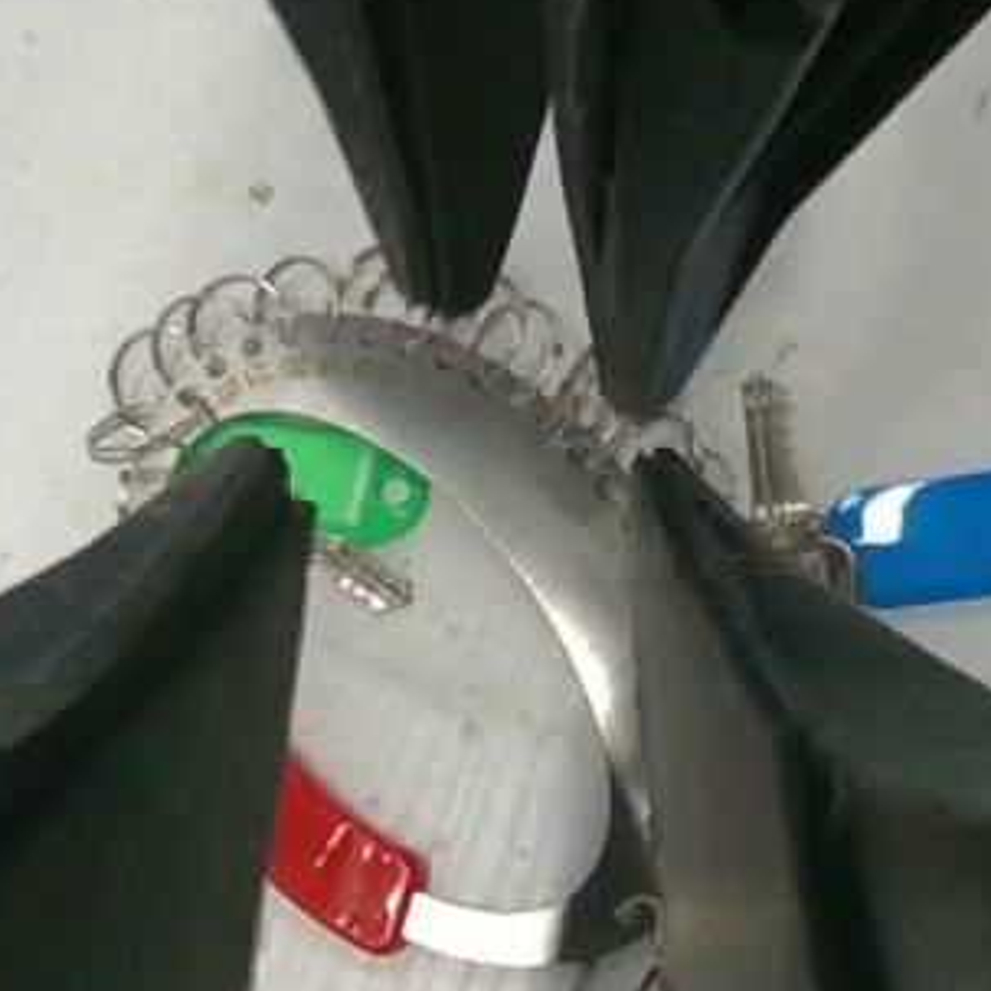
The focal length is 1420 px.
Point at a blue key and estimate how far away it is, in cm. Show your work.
Location: (986, 534)
Edge pixels: (958, 474), (974, 597)
Apparent span = √((974 − 958)² + (597 − 474)²) = 124 px
Physical span ≈ 2.1 cm
Distance from the camera = focal length × physical span / apparent span = 1420 × 2.1 / 124 = 24.0 cm
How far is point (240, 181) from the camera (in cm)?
30.7
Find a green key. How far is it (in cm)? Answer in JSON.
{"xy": [351, 479], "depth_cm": 27.1}
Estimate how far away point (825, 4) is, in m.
0.10
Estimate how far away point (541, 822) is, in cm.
23.9
